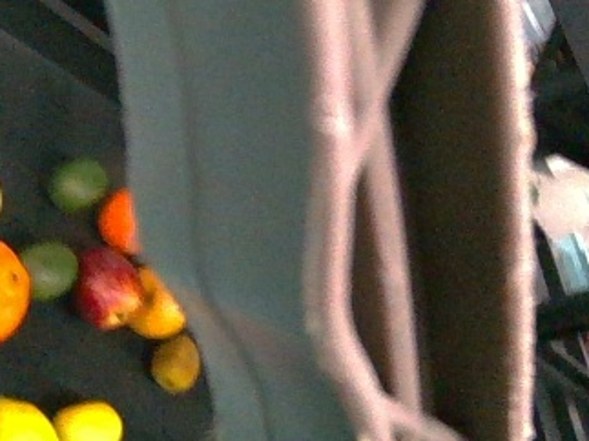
Input: Check which of the point at <0, 292> and the point at <110, 245> is farther from the camera.
Output: the point at <110, 245>
Input: Depth reading at the point at <108, 261> (cm)?
Output: 71.6 cm
Input: How far does the camera sit from the point at <68, 181> (cm)?
Output: 71.0 cm
Input: I need the actual distance from the point at <0, 292> to the point at <108, 261>, not the on-screen one. In cm, please.
Output: 14.8 cm
